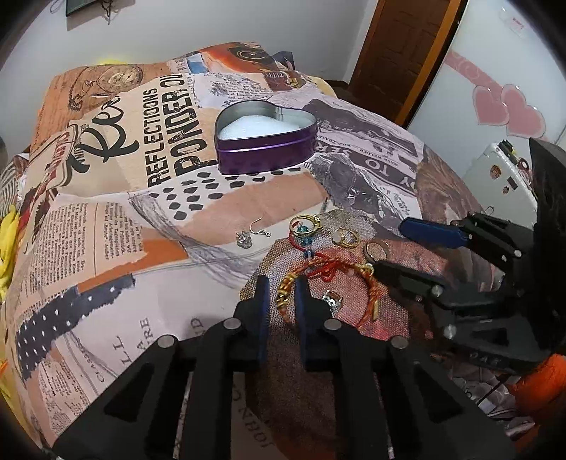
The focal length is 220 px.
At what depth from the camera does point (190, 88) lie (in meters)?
0.259

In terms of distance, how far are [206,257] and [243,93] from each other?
0.289 meters

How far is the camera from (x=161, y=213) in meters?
0.149

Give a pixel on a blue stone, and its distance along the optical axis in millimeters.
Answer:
(303,226), 159 millimeters

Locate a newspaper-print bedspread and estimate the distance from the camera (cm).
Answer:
(117, 226), 11.4 cm

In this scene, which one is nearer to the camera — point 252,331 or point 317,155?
point 252,331

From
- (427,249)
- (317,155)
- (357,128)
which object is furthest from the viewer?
(357,128)

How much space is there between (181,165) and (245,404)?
0.645 feet

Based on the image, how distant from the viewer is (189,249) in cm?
12.6

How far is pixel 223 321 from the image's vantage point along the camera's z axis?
0.079 meters

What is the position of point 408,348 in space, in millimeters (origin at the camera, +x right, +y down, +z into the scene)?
(44, 42, 59)

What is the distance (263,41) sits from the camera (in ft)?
3.676

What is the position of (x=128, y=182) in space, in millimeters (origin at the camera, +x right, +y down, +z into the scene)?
(-146, -43, 163)

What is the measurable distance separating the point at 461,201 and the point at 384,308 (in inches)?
8.20

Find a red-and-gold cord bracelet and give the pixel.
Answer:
(329, 280)

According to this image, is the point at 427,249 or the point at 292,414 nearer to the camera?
the point at 292,414

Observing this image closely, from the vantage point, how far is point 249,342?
0.237ft

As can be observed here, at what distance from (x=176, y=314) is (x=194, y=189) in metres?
0.106

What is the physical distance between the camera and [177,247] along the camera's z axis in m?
0.123

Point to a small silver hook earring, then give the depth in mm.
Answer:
[244, 239], 147 mm

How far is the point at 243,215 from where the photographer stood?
0.512 feet

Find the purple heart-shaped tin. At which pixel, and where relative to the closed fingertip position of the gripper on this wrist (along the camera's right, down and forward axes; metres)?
(265,142), offset (-0.014, -0.104, 0.033)
